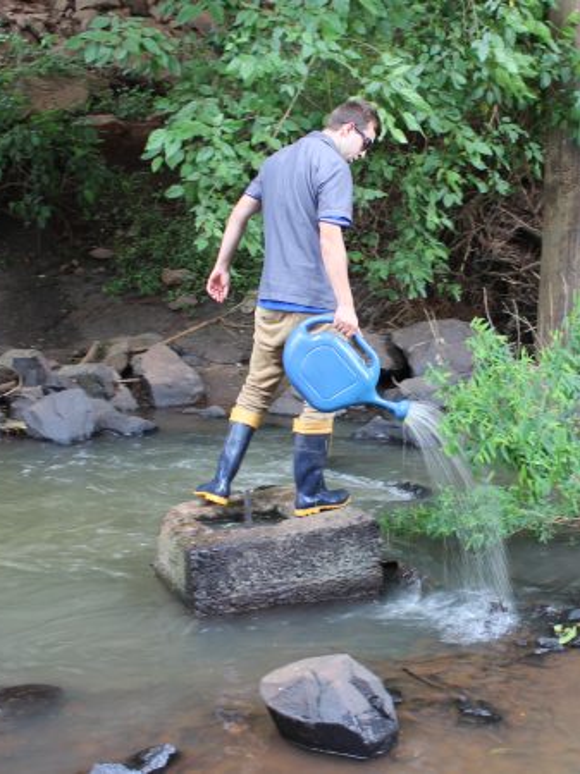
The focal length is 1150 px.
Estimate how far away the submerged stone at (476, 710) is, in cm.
383.6
